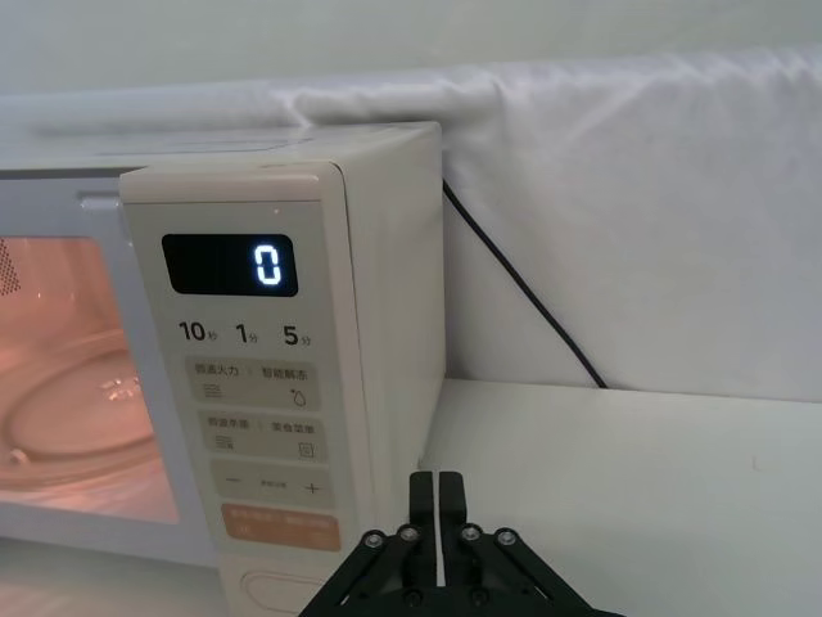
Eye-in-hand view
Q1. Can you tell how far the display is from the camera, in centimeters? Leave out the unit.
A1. 18.7

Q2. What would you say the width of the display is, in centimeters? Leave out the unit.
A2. 2.3

